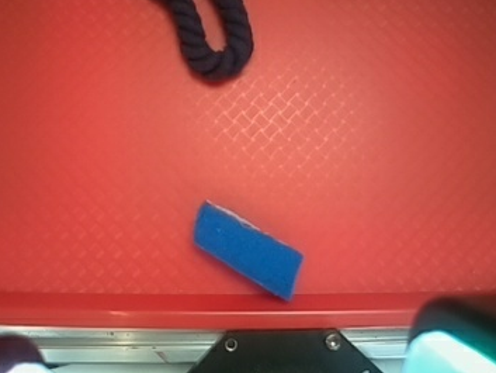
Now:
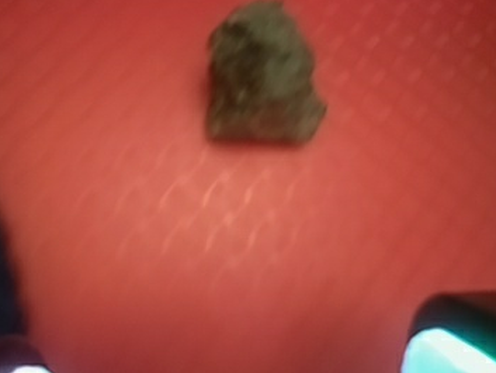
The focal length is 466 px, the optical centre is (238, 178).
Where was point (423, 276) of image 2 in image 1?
[409, 43]
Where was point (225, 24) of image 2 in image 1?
out of view
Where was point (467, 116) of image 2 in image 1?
out of view
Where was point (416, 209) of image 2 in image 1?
[408, 16]
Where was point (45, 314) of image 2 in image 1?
[254, 42]
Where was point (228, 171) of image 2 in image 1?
out of view
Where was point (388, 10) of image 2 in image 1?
out of view
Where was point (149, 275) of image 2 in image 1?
[295, 31]
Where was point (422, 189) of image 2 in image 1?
[411, 9]
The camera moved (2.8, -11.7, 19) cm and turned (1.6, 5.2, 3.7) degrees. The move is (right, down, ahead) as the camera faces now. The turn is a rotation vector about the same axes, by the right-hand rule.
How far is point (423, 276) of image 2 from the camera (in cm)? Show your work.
Match in image 1: (409, 43)
Lens distortion: small
Without the rotation = (409, 43) rotated by (-1.6, -5.2, -3.7) degrees = (353, 51)
Shift in y = 51 - 276 = -225 px
Pixels from centre = 51 - 178 = -127 px
Depth = (focal length · move down - pixels from centre · move ahead) / shift = (466 · (-11.7) - (-127) · 19) / (-225) = (-5452.2 - (-2413)) / (-225) = -3039.2 / (-225) = 13.5 cm
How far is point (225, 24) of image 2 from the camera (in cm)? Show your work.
Match in image 1: out of view, so can't triangulate
Depth by eye ≈ 10.7 cm
